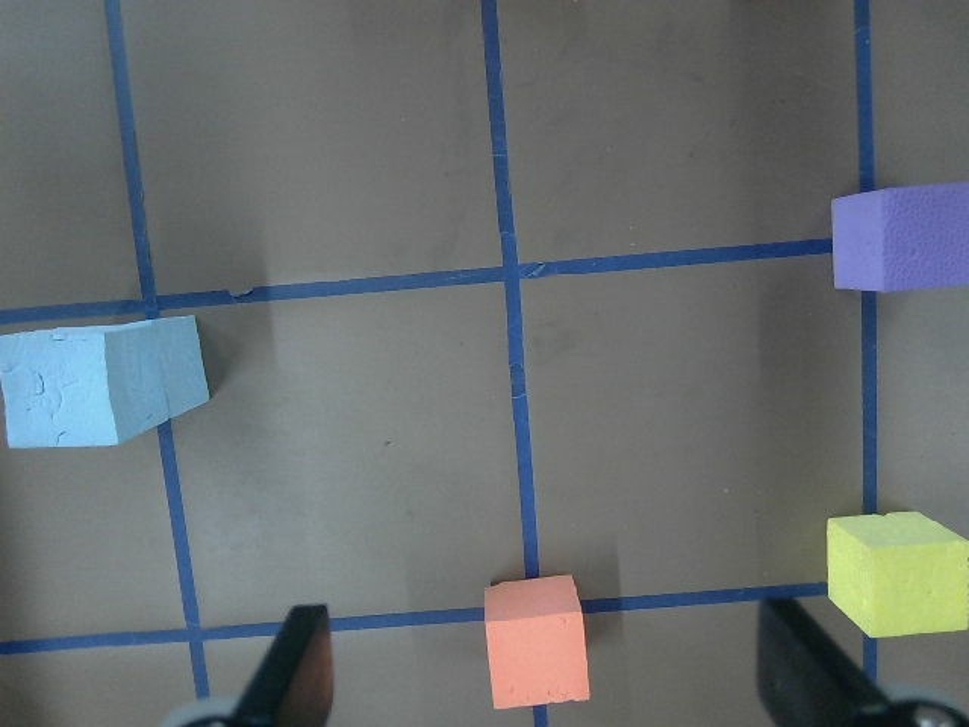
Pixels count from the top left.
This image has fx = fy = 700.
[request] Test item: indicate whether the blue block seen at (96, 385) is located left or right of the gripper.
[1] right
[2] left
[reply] 2
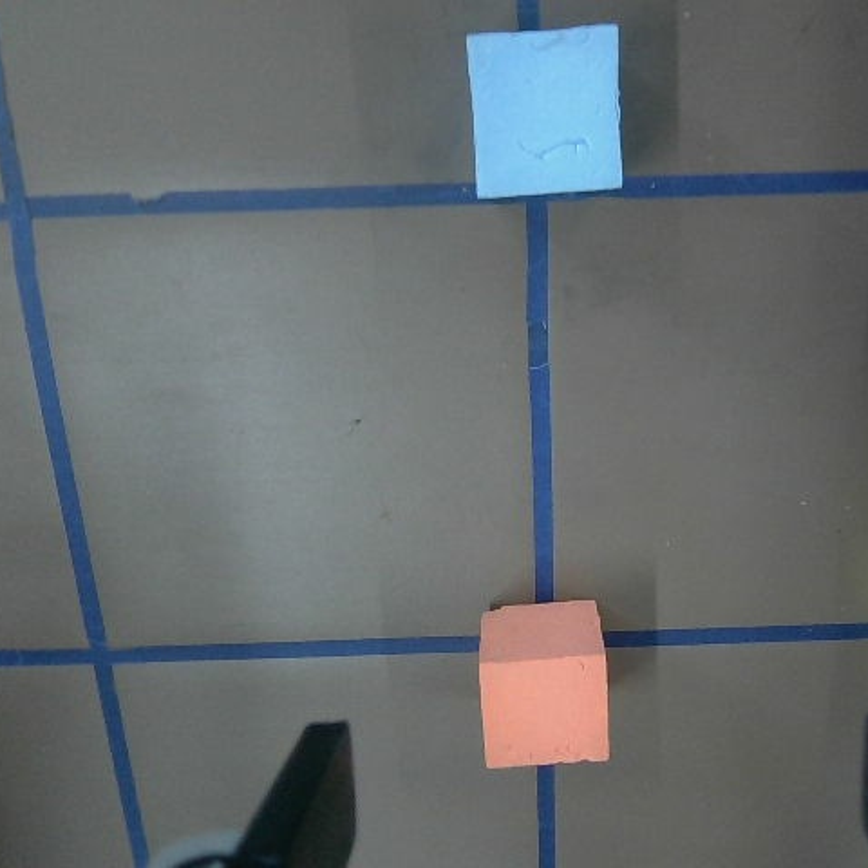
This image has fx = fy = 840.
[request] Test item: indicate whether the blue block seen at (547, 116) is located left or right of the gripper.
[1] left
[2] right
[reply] 1
